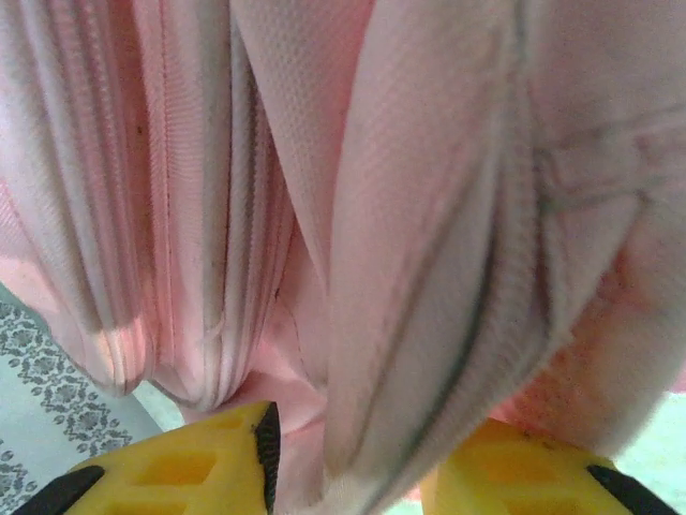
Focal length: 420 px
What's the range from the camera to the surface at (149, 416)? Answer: about 75.3 centimeters
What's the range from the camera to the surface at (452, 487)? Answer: about 7.4 centimeters
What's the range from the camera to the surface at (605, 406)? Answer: about 7.9 centimeters
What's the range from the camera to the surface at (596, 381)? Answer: about 7.9 centimeters
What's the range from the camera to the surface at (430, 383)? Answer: about 7.8 centimeters
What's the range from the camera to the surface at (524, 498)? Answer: about 6.7 centimeters
